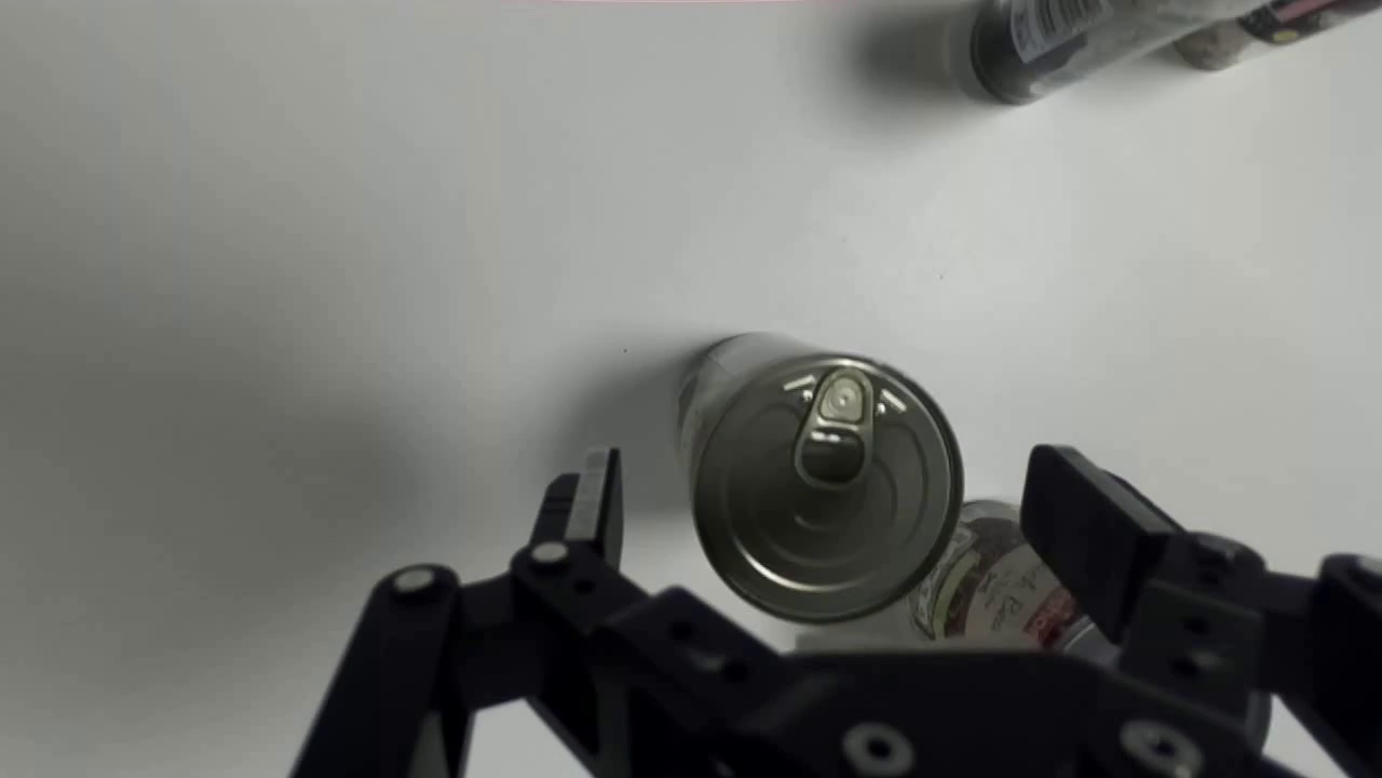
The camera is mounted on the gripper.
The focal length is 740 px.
(1) Across the image, toward the small cylindrical bottle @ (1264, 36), which way does the pull-tab need to go? Left or right?
Options: left | right
Solution: right
(2) For reaching the pull-tab, does the small cylindrical bottle go up or down in the picture?
Options: up | down
Solution: down
(3) If the robot picked up the pull-tab and set it down at the small cylindrical bottle, would the object move farther from the camera or closer to the camera?
Options: closer | farther
Solution: farther
(4) Does the pull-tab have a width larger than 3.3cm?
Options: No | Yes
Solution: No
